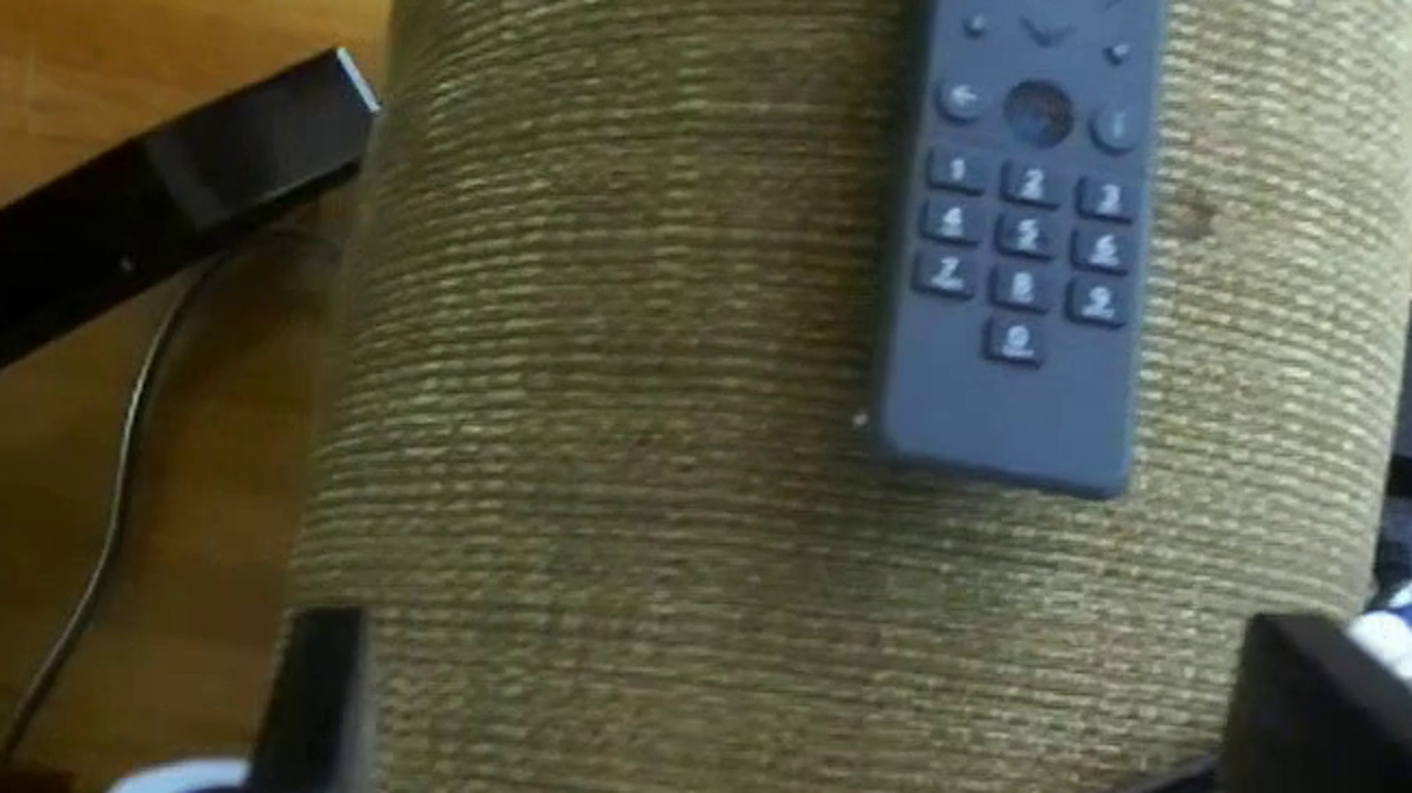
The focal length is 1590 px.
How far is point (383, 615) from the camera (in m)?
0.326
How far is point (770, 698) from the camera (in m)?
0.295
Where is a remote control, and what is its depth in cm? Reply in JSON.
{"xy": [1015, 261], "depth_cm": 27.5}
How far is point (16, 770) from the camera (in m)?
0.996
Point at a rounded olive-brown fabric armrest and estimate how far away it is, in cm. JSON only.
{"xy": [765, 659], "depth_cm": 29.6}
